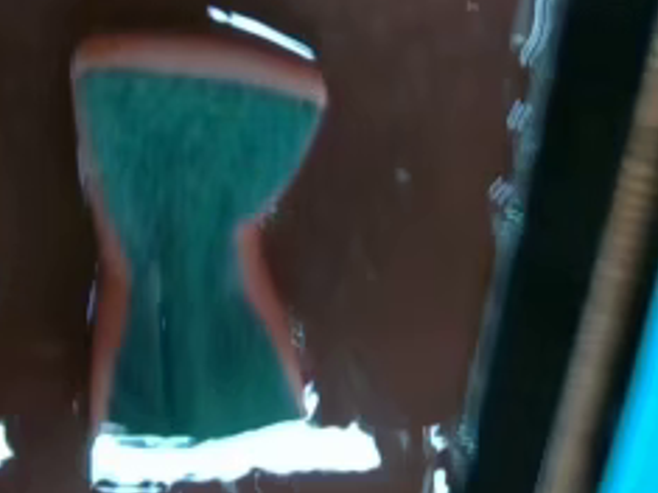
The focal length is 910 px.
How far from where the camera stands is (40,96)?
0.205 metres

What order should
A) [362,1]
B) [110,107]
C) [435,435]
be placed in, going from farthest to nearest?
[435,435] > [362,1] > [110,107]

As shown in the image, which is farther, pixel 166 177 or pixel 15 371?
pixel 15 371

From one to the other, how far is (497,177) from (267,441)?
0.093 meters

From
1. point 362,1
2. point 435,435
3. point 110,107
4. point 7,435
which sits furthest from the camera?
point 435,435

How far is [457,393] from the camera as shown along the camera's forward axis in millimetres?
250

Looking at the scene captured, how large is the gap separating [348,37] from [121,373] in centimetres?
9.4

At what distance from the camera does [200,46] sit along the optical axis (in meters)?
0.201

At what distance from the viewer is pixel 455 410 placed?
0.826 ft

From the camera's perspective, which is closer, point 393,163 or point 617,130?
point 617,130

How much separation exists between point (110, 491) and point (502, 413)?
10.7 cm

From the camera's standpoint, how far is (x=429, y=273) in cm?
23.6

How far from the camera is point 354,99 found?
21.7cm

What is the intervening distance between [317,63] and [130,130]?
49mm

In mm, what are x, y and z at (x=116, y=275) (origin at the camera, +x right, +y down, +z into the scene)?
(-49, 7, 207)

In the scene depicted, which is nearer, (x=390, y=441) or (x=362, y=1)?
(x=362, y=1)

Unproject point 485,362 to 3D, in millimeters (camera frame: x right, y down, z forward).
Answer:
(42, 31, 247)

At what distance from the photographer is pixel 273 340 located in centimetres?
21.5

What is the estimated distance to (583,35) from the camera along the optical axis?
0.211 meters

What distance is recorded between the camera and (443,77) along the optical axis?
0.218 m

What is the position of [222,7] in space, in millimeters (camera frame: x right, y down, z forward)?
(-24, -54, 205)

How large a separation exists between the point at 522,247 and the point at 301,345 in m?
0.062

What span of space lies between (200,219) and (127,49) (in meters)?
0.040
